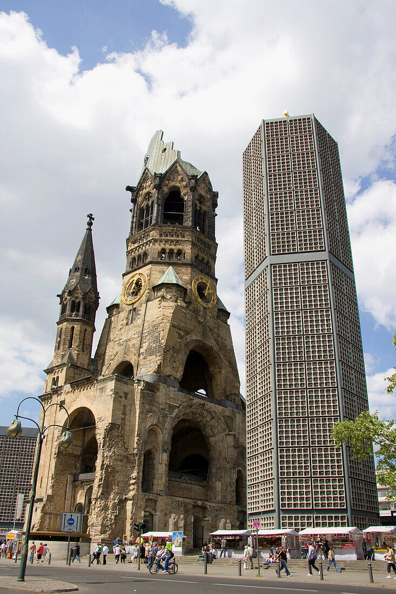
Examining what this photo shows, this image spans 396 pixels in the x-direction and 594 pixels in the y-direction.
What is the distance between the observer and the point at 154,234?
174 feet

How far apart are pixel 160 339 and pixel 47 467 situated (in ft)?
46.5

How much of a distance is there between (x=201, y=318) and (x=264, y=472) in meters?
20.6

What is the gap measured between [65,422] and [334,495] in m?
22.0

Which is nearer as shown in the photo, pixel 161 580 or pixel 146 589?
pixel 146 589

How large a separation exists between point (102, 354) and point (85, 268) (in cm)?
997

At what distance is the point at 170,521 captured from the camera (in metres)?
38.9

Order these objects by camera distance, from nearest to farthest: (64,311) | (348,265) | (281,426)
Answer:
(281,426) → (348,265) → (64,311)

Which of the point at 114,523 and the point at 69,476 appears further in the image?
the point at 69,476

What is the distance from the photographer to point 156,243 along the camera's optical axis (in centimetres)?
5278

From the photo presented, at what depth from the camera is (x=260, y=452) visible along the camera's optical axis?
1280 inches

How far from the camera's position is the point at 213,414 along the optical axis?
152ft

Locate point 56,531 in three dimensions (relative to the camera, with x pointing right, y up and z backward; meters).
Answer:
(-10.97, -18.15, -40.41)

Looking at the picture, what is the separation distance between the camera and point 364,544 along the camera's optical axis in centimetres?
2861

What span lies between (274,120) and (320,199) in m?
8.12

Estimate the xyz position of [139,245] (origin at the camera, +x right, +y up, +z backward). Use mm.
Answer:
(-6102, 5290, -54031)

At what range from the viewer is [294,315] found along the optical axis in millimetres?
34125

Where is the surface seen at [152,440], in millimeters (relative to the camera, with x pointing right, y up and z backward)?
(-3589, -11252, -40750)

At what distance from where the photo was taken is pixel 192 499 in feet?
139

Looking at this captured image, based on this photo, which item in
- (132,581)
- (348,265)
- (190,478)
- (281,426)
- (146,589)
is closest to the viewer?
(146,589)

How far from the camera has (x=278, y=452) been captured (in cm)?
3095

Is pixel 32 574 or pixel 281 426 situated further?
pixel 281 426

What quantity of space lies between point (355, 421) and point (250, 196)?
832 inches
